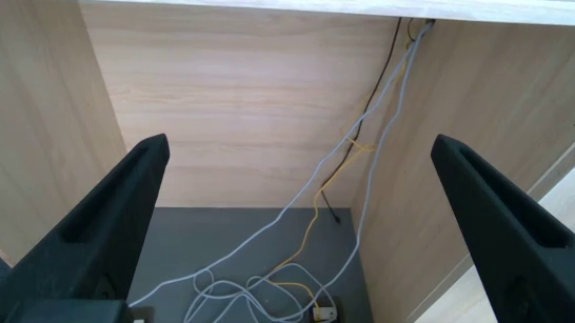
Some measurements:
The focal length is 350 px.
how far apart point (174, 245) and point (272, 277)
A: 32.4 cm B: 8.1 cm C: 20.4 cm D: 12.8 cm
A: 32.4 cm
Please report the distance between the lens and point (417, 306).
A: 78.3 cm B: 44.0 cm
A: 78.3 cm
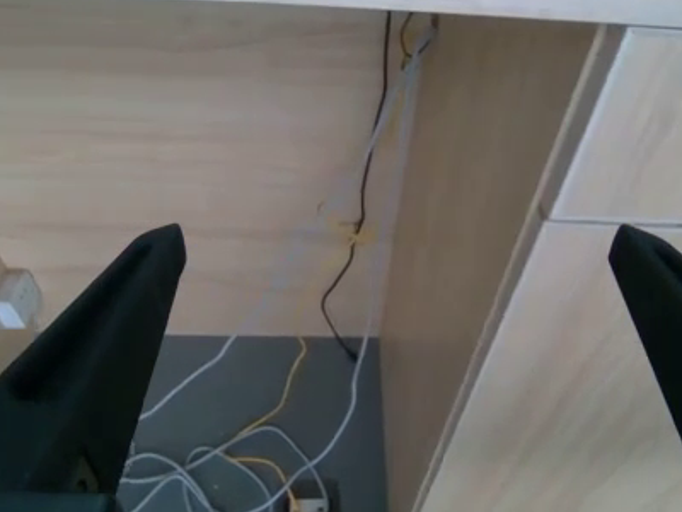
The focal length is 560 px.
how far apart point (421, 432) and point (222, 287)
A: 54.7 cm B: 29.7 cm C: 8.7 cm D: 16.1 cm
A: 54.7 cm
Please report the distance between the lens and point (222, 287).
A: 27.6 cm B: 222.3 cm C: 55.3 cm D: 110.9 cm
D: 110.9 cm
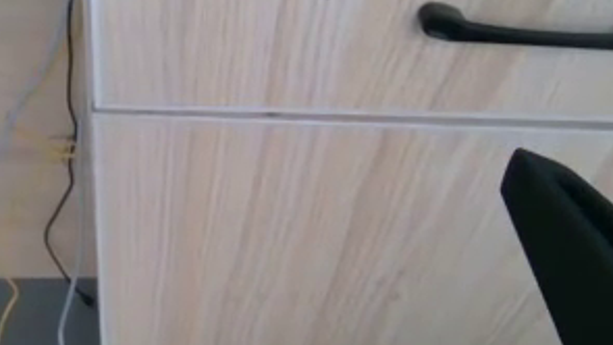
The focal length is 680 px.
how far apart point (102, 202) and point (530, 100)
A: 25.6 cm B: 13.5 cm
A: 25.6 cm
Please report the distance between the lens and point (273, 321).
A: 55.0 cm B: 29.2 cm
A: 55.0 cm
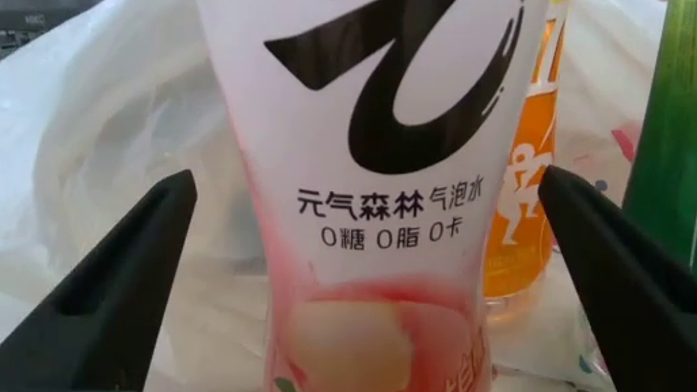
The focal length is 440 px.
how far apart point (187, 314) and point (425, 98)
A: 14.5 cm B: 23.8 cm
A: 14.5 cm
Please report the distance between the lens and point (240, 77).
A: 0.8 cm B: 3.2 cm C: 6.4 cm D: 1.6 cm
C: 6.4 cm
